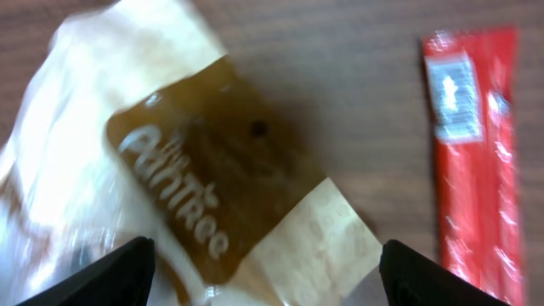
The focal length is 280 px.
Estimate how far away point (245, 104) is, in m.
0.12
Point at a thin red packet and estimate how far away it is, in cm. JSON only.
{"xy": [469, 56], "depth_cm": 11.2}
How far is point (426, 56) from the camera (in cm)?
11.4
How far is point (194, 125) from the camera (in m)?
0.12
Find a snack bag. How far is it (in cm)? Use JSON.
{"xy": [142, 133], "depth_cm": 11.6}
